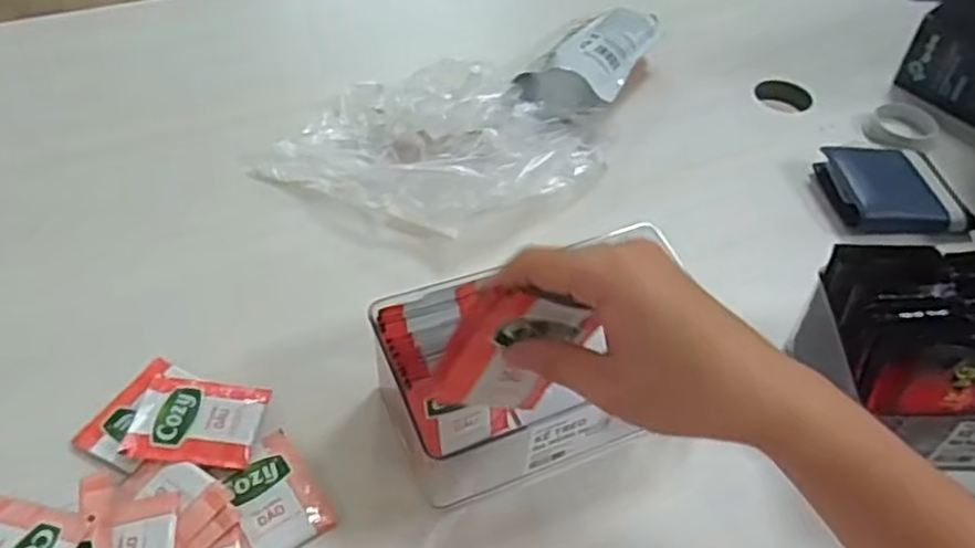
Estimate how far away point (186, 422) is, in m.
0.478
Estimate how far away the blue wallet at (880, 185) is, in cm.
66.9
